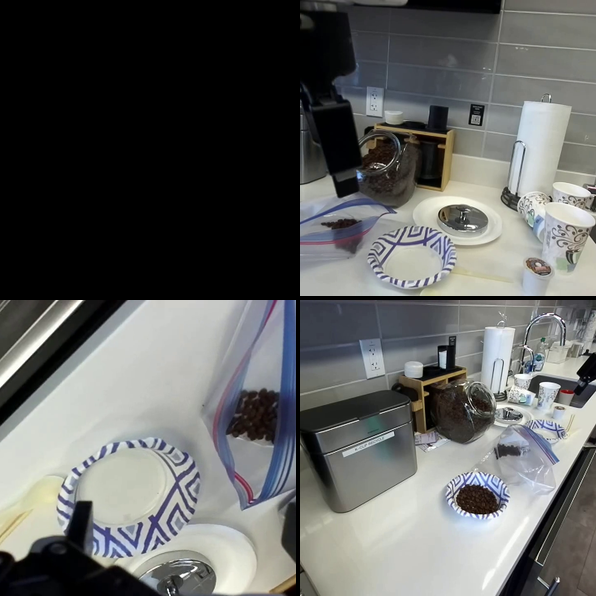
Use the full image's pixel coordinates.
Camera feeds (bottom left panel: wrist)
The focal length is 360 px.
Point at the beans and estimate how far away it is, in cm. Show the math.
Location: (254, 415)
Edges: (250, 439), (256, 390)
Apparent size = √((256 − 250)² + (439 − 390)²) = 49 px
Actual size ≈ 5.4 cm
Depth = focal length × actual size ÷ apparent size = 360 × 5.4 ÷ 49 = 39.7 cm
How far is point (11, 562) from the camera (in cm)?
10.8
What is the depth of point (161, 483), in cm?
40.3
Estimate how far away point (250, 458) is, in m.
0.414
